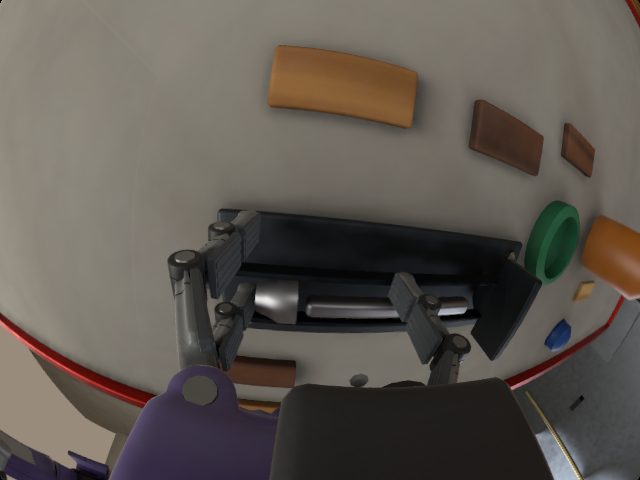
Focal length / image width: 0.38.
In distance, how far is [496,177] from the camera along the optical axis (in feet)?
0.580

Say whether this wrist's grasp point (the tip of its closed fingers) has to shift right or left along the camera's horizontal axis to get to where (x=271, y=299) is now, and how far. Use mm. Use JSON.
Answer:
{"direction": "left", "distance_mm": 37}

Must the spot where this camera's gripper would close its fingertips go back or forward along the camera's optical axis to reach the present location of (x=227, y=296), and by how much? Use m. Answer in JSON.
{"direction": "forward", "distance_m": 0.034}

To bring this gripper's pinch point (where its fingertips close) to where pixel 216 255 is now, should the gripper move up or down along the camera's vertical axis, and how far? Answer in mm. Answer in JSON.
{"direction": "up", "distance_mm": 22}

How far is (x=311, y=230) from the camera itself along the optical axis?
0.169 meters

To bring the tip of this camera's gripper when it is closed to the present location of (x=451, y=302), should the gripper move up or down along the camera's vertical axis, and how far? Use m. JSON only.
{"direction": "down", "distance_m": 0.022}

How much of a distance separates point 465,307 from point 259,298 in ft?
0.540

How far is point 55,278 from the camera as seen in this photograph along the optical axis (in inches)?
6.85

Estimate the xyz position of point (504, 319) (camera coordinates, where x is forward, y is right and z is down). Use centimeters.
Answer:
(16.2, 16.5, 7.1)

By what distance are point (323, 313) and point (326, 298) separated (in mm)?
11

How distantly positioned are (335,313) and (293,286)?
0.034 metres

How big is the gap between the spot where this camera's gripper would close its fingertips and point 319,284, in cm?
3.7

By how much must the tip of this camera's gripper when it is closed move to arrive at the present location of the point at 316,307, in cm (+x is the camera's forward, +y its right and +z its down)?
(0.3, -0.8, 1.6)

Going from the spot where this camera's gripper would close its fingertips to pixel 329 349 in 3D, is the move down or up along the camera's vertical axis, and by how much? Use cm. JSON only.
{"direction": "down", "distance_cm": 8.7}

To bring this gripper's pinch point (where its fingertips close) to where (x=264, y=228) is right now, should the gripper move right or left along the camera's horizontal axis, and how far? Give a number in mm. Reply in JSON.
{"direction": "left", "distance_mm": 45}

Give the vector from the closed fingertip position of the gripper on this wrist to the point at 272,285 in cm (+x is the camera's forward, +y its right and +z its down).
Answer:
(0.2, -3.7, 0.1)

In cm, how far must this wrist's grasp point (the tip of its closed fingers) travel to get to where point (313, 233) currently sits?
3.9

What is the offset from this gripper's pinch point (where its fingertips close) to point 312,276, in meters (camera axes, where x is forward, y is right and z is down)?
(0.005, -0.011, -0.005)

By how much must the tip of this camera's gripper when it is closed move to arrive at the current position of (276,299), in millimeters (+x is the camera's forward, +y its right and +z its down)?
(-3, -33, 10)

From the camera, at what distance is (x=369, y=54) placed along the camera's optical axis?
0.133 meters
